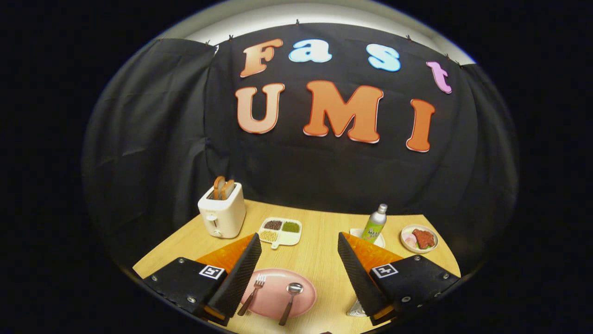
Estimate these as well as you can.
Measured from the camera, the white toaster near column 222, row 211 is 41.9 centimeters away.
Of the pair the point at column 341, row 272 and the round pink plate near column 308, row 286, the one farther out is the point at column 341, row 272.
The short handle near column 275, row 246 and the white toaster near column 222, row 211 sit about 21.8 centimeters from each other.
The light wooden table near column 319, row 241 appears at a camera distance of 51.1 centimeters.
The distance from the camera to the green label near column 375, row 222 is 41.8 centimeters.
